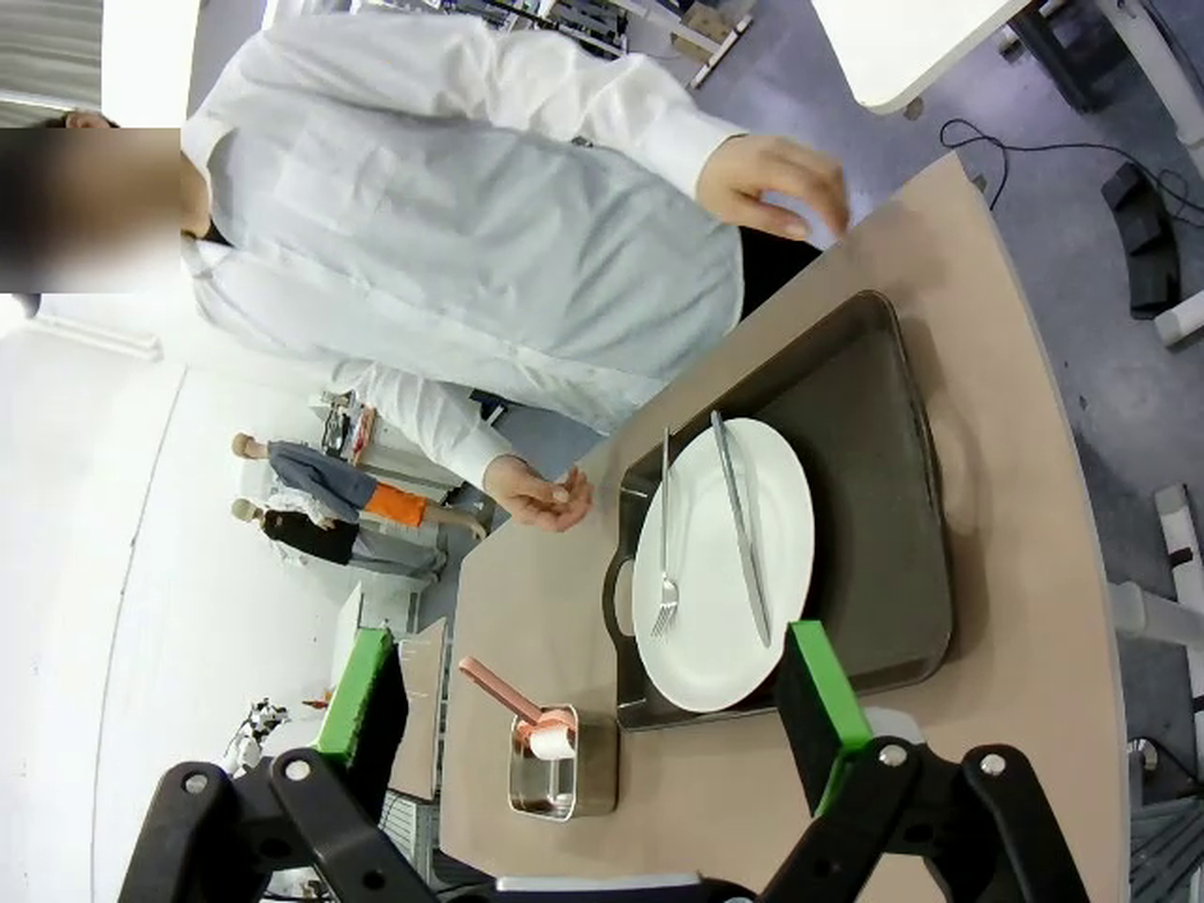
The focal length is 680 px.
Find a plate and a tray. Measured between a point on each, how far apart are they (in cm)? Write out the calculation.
Plate: at (712, 659), depth: about 56.2 cm
Tray: at (838, 394), depth: about 52.1 cm
Difference across the image: about 24.2 cm
Depth difference = 56.2 - 52.1 = 4.1 cm
Straight-line distance = sqrt(difference across the image^2 + depth difference^2) = sqrt(24.2^2 + 4.1^2) = 24.5 cm
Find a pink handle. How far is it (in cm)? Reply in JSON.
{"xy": [529, 713], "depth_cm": 72.5}
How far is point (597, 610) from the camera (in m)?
0.801
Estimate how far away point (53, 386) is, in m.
4.154
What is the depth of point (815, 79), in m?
2.031
